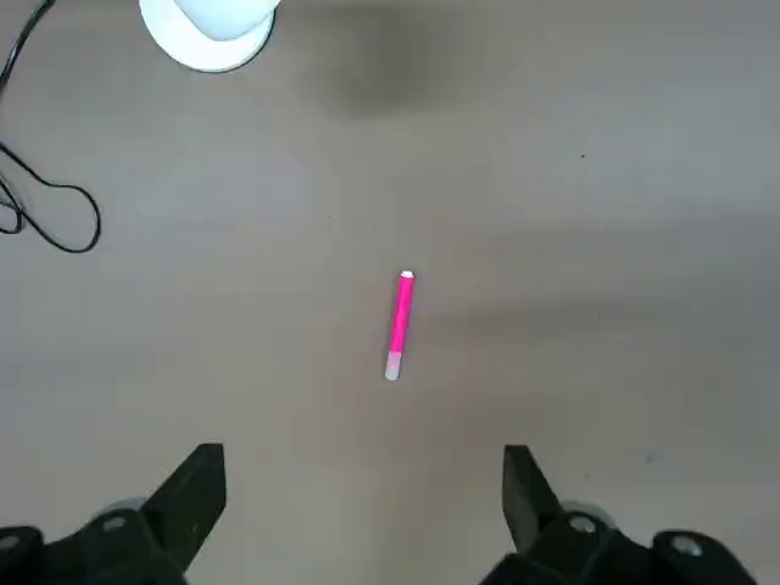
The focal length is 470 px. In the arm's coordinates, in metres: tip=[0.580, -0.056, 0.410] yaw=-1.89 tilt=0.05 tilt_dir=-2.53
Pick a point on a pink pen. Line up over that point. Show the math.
Pink pen: pixel (405, 297)
Spot straight below the gripper: (377, 288)
Offset right in the picture ≈ 0.032 m
Offset up in the picture ≈ -0.011 m
Picture right, in the arm's axes = (cos(yaw), sin(yaw)) = (cos(-1.89), sin(-1.89)) = (-0.314, -0.949)
Picture up, in the arm's axes = (-sin(yaw), cos(yaw)) = (0.949, -0.314)
Move = offset right * picture right + offset up * picture up = 0.032 * (-0.314, -0.949) + (-0.011) * (0.949, -0.314) = (-0.020, -0.027) m
Goal = tip + move = (0.580, -0.056) + (-0.020, -0.027) = (0.560, -0.083) m
Distance to move = sqrt((-0.020)^2 + (-0.027)^2) = 0.034 m
Lined up before moving (within 0.02 m)? 0.034 >= 0.02, so no
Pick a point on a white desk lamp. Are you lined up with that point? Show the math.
White desk lamp: pixel (210, 35)
Spot straight below the gripper: (377, 288)
Offset right in the picture ≈ -0.098 m
Offset up in the picture ≈ 0.187 m
Picture right, in the arm's axes = (cos(yaw), sin(yaw)) = (cos(-1.89), sin(-1.89)) = (-0.314, -0.949)
Picture up, in the arm's axes = (-sin(yaw), cos(yaw)) = (0.949, -0.314)
Move = offset right * picture right + offset up * picture up = -0.098 * (-0.314, -0.949) + 0.187 * (0.949, -0.314) = (0.208, 0.034) m
Goal = tip + move = (0.580, -0.056) + (0.208, 0.034) = (0.788, -0.022) m
Distance to move = sqrt(0.208^2 + 0.034^2) = 0.211 m
Lined up (within 0.02 m)? 0.211 >= 0.02, so no
